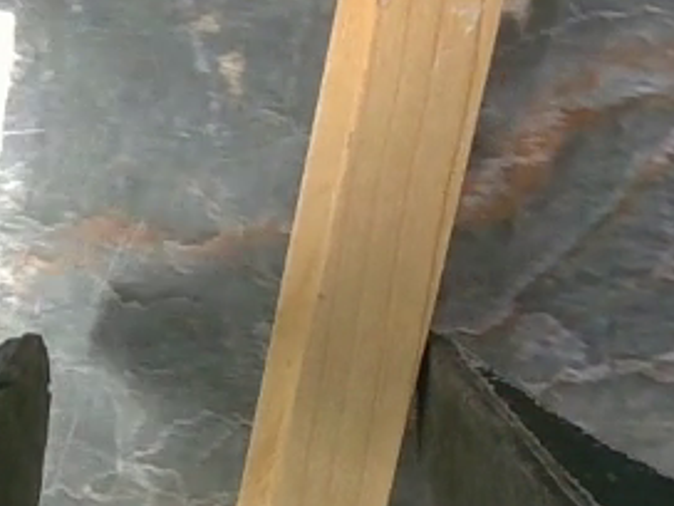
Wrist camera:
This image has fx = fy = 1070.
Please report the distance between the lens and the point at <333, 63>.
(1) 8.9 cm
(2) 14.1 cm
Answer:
(2)
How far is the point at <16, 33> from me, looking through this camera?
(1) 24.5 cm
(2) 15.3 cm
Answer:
(2)
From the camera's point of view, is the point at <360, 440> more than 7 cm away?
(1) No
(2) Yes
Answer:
(2)
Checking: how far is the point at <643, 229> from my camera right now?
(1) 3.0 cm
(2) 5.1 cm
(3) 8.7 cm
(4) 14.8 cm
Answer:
(4)
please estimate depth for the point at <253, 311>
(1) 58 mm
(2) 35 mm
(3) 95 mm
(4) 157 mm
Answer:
(4)
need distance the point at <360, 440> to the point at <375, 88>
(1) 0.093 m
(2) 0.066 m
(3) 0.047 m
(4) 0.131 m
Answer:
(3)
